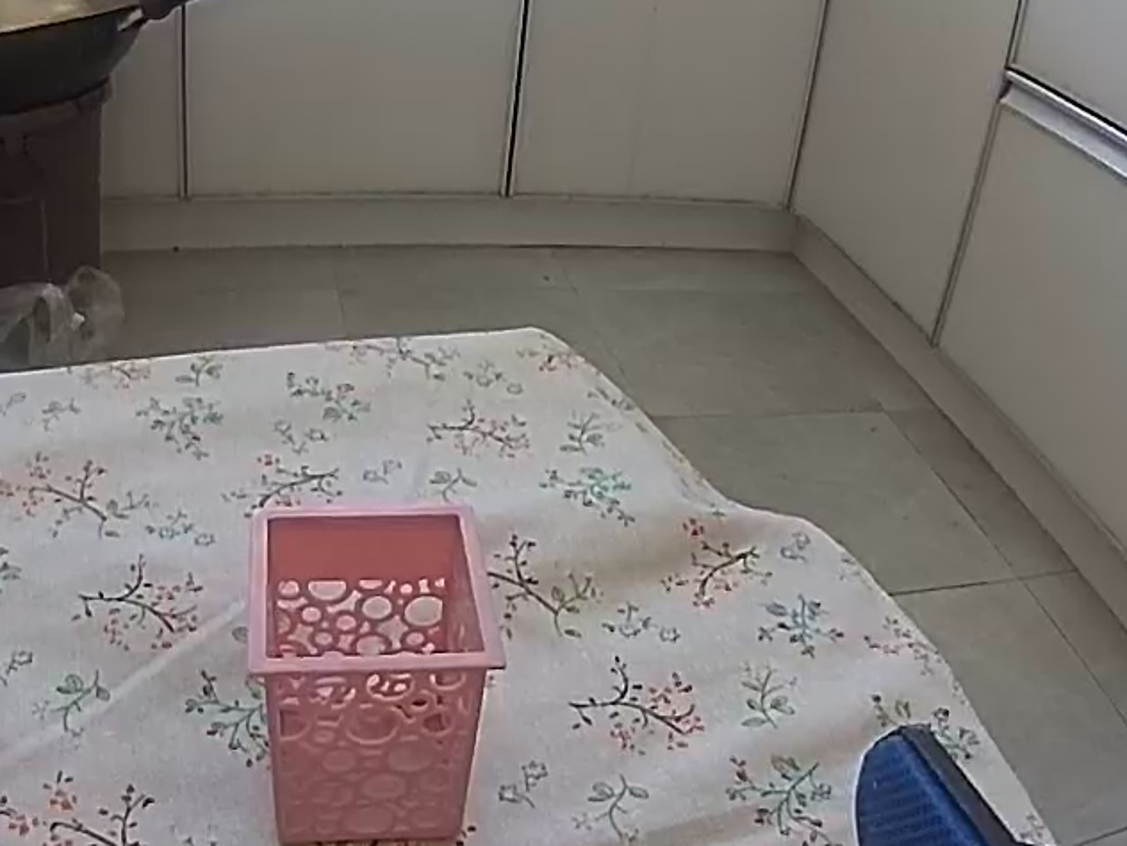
From the lidded wok at <20, 4> to the pink perforated holder at <366, 671>: what is the 3D move in camera-relative left/right, up/down and forward/back? Answer in millimetres.

347 mm right, 466 mm down and 580 mm back

Does the pink perforated holder at <366, 671> measure over 38 mm across?

yes

